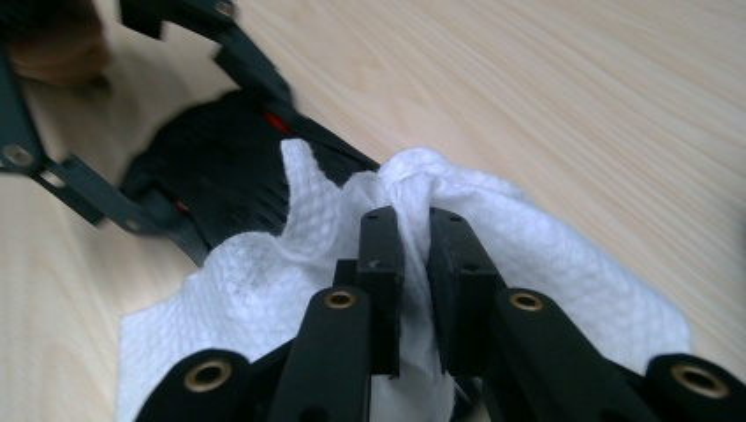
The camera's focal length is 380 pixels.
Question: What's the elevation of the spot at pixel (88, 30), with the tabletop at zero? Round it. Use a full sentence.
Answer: Measured up from the tabletop, the spot at pixel (88, 30) is at 4 centimetres.

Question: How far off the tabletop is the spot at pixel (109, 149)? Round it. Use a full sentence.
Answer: The spot at pixel (109, 149) is 0 centimetres above the tabletop.

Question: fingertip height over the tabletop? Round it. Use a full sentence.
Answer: To bring its tips level with the tabletop, the hand must descend 4 centimetres.

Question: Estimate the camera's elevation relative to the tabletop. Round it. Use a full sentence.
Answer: The camera is 14 centimetres above the tabletop.

